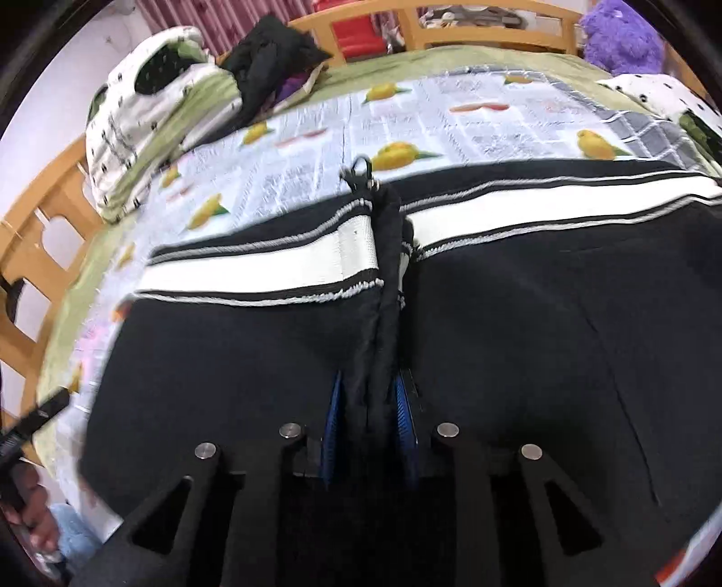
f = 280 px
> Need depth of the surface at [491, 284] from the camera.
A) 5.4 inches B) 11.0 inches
A
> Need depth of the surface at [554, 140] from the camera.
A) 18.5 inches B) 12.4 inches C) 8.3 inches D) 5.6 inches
C
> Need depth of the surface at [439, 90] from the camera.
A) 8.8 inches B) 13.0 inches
B
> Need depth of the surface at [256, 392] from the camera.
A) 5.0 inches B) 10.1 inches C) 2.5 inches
A
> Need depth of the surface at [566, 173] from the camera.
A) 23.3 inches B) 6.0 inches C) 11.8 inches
B
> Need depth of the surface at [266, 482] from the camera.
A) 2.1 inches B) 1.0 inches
A
